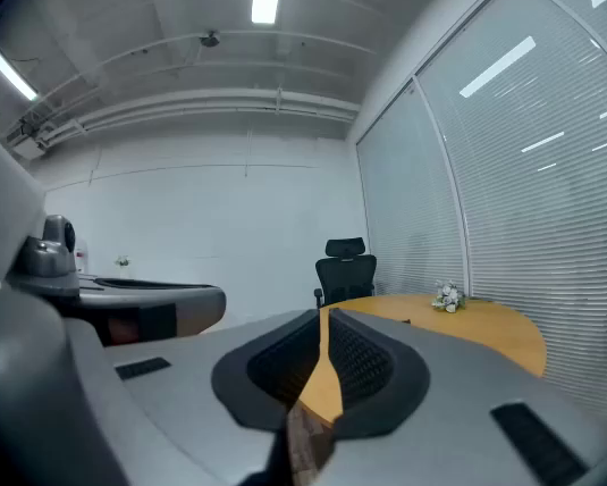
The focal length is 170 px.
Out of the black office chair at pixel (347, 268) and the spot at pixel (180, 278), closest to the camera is the black office chair at pixel (347, 268).
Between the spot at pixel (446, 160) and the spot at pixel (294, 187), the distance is 5.1 ft.
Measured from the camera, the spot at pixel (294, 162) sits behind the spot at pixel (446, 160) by 4.0 ft.
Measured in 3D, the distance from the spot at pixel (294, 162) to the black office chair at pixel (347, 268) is 4.7 ft.
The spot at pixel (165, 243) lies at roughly 5.5 ft from the camera.
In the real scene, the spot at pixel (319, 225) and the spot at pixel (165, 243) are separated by 5.8 ft, point to point.
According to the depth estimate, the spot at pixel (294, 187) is 6.4 ft from the camera.
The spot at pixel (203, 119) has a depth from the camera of 5.9 ft.
